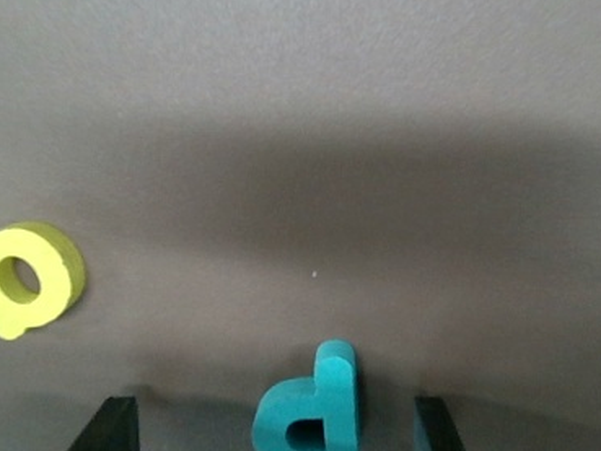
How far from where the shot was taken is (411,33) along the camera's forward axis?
0.434 feet

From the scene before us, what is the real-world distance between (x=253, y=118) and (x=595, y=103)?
0.245 ft

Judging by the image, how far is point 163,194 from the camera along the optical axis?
0.484 ft

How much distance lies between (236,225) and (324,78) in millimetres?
39

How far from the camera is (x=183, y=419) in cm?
16.4

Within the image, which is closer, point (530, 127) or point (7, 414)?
point (530, 127)

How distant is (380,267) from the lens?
0.485 feet

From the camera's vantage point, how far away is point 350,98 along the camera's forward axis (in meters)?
0.137

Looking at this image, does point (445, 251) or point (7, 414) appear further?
point (7, 414)

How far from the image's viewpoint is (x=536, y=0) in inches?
5.05

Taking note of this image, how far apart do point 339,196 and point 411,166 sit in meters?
0.017

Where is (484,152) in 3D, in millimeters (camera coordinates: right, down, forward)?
(41, -16, 138)

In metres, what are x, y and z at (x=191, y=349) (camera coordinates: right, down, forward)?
(-0.027, 0.030, 0.158)

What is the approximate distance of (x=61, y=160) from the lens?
14.7 cm

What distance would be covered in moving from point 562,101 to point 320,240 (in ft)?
0.203

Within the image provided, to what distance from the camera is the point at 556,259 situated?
0.144 m

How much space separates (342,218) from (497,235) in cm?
3.5

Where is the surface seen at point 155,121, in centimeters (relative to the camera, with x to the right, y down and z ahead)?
(-3.3, -2.4, 14.3)

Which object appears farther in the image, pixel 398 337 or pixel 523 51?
pixel 398 337

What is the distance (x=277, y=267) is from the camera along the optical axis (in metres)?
0.150

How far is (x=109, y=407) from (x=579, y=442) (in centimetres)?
11.4
